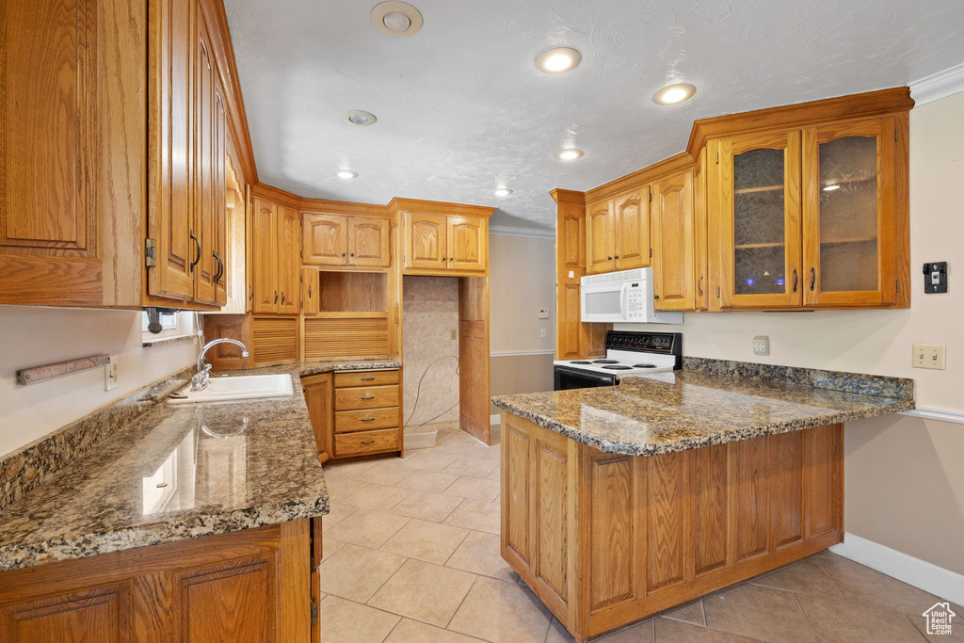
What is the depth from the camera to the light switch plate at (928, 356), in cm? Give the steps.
Edge pixels: (912, 356), (944, 356)
True size parallel to the image plane ≈ 14.8 cm
Size in pixels = 944 − 912 = 32 px
Focal length ≈ 430 px
Depth = focal length × true size ÷ size in pixels = 430 × 14.8 ÷ 32 = 198.9 cm
